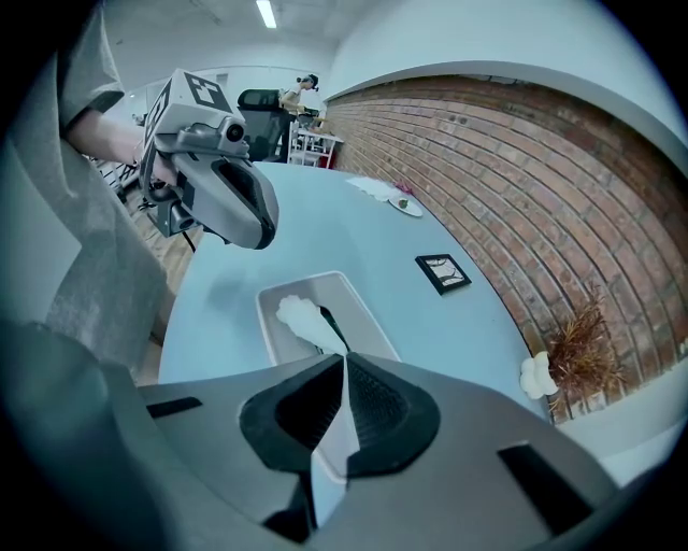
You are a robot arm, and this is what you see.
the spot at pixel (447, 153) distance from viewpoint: 56.5 cm.
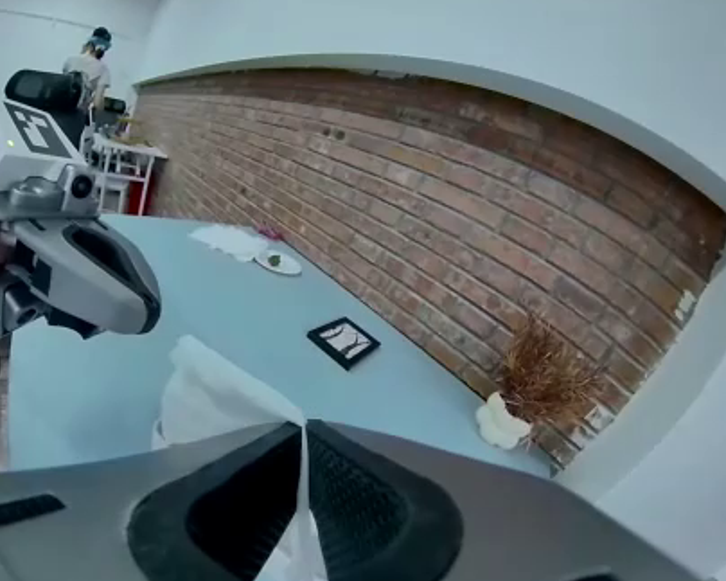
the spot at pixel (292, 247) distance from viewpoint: 98.9 cm.
